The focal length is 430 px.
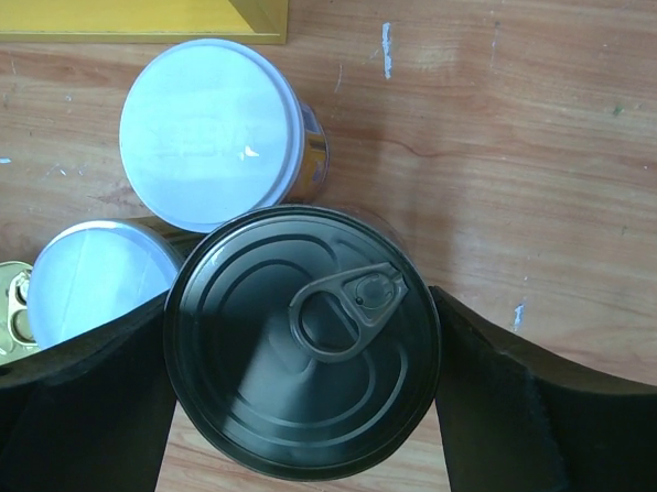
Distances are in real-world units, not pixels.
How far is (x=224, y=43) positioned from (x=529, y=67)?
5.49 inches

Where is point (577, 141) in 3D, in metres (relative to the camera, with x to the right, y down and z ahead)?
(0.114, -0.048, 0.195)

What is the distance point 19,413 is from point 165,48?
0.672 feet

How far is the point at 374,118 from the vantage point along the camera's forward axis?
0.208 metres

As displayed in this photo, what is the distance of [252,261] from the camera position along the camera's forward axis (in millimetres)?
110

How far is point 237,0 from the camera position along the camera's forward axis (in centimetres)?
16.4

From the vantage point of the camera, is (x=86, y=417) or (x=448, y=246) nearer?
(x=86, y=417)

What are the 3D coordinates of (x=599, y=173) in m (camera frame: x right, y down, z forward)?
(0.124, -0.033, 0.195)

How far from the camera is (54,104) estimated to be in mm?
232

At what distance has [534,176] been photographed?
0.200m

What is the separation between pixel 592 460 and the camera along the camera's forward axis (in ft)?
0.189

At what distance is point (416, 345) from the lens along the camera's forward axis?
108 millimetres

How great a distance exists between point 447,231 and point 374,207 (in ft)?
0.122

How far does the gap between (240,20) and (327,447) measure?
7.36 inches

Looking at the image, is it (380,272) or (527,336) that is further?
(527,336)

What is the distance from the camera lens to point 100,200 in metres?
0.234

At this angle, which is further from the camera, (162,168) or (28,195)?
(28,195)
